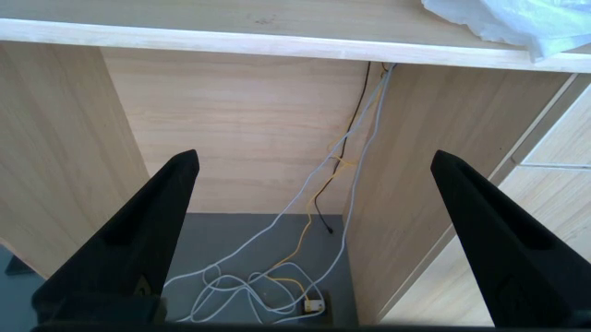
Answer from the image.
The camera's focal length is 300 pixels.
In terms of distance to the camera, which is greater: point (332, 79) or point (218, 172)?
point (218, 172)
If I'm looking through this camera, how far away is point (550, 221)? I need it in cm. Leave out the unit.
50.4
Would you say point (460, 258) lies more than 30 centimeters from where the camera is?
yep
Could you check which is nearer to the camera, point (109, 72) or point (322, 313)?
point (109, 72)
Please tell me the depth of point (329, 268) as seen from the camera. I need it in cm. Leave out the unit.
111.8
